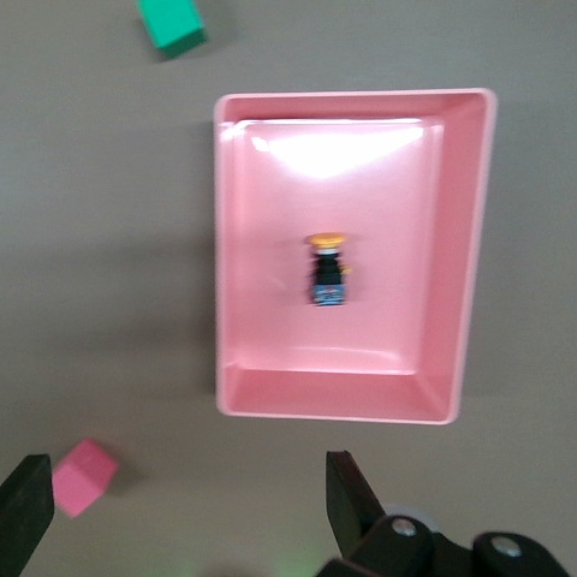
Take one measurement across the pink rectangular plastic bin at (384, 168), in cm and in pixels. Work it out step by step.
True size ≈ 32.3 cm
Opposite edges: (355, 93), (355, 418)
Size in pixels = 418 - 93 = 325 px
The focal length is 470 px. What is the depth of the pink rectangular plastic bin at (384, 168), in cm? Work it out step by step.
Distance from the camera = focal length · true size / size in pixels = 470 · 32.3 / 325 = 46.7 cm
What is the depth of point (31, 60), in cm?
52.9
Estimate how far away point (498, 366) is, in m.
0.550
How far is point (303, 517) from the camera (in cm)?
63.3
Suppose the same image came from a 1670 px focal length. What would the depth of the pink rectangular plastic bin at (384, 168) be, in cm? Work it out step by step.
Distance from the camera = focal length · true size / size in pixels = 1670 · 32.3 / 325 = 166.0 cm
